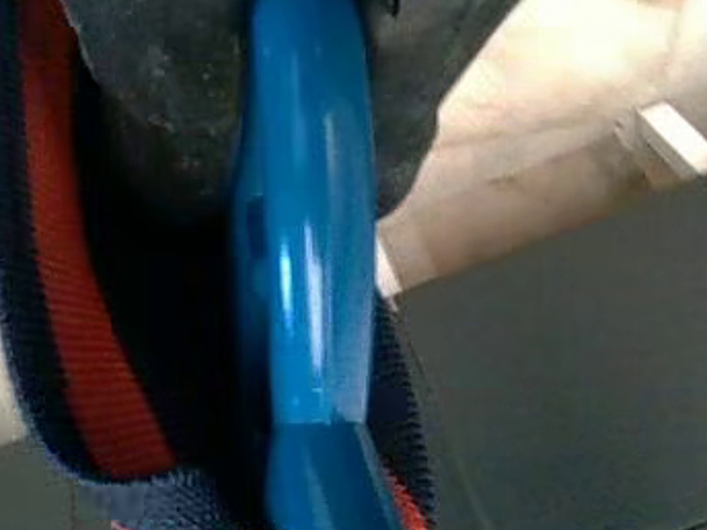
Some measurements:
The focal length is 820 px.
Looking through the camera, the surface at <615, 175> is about 117 cm away.
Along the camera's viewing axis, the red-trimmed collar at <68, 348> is 7 cm out.
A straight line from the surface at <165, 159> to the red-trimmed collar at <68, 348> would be 2 cm long.
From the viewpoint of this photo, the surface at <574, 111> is 109 cm away.
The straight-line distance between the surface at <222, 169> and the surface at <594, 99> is 107 cm.
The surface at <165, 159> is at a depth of 7 cm.
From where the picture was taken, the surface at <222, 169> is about 7 cm away.
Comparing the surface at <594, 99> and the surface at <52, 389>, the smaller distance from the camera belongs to the surface at <52, 389>.
